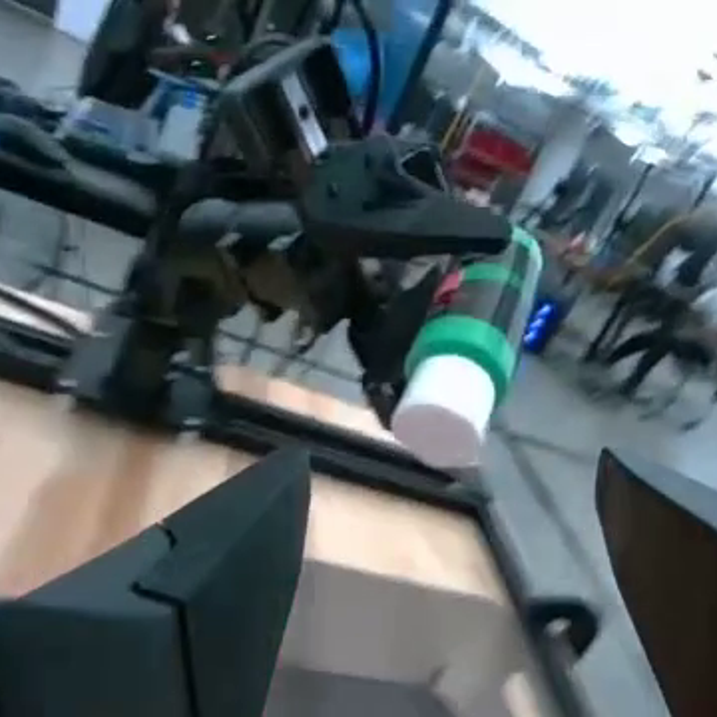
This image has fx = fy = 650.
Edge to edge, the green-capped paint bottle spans 3 centimeters.
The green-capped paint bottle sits 20 centimeters from the camera.
